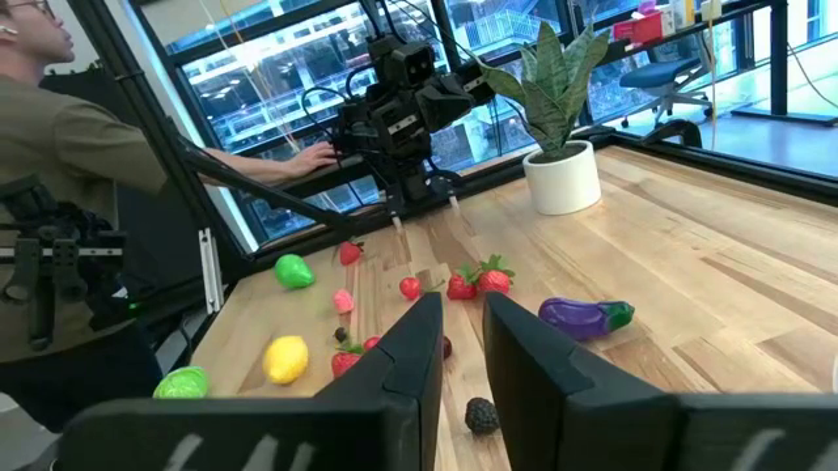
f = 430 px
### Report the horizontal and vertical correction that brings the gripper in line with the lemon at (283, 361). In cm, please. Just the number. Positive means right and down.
-15.3, 20.5

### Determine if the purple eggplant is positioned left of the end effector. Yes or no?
No

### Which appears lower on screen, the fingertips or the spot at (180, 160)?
The fingertips

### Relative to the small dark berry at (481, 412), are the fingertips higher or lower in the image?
Higher

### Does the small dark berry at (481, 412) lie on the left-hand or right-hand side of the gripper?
right

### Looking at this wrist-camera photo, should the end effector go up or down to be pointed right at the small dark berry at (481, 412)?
down

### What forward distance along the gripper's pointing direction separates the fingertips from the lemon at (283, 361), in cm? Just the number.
25.1

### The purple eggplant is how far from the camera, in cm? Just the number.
33.6

